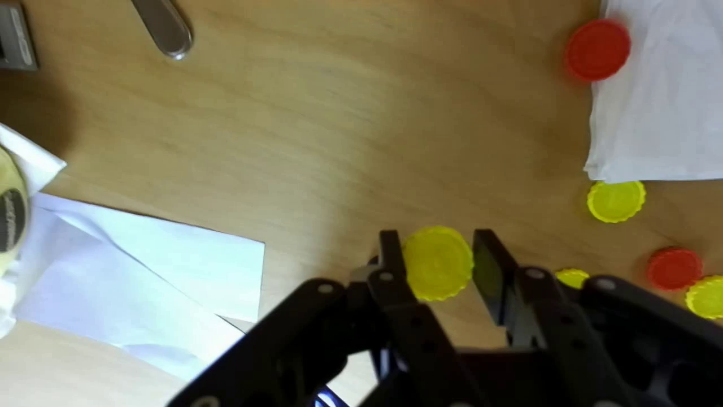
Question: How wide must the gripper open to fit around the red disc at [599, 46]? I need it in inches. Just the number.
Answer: 1.2

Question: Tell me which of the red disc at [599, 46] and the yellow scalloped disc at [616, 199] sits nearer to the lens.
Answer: red disc

